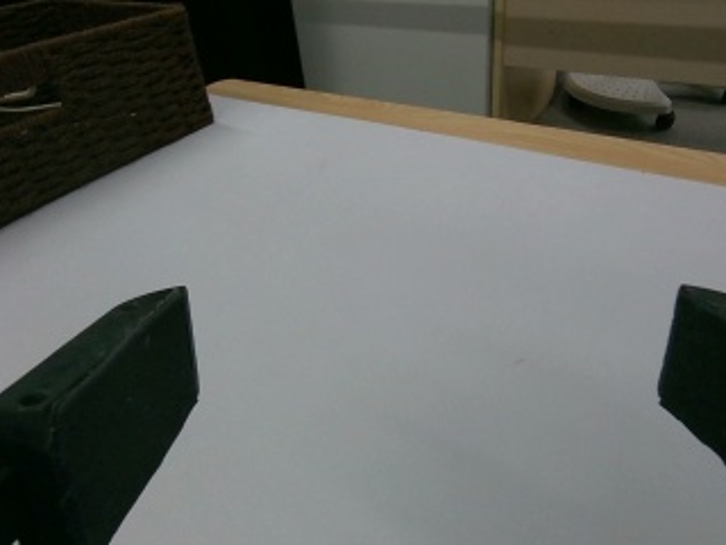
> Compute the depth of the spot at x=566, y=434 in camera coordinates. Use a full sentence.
Measured from the camera, the spot at x=566, y=434 is 0.216 m away.
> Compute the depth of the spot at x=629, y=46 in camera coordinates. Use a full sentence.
Measured from the camera, the spot at x=629, y=46 is 1.221 m away.
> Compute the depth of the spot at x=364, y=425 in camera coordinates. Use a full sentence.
Measured from the camera, the spot at x=364, y=425 is 0.234 m away.
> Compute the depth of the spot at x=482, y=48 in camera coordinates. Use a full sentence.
Measured from the camera, the spot at x=482, y=48 is 1.418 m away.
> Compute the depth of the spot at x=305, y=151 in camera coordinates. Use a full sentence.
Measured from the camera, the spot at x=305, y=151 is 0.471 m away.
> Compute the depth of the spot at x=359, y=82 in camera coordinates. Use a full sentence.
Measured from the camera, the spot at x=359, y=82 is 1.748 m away.
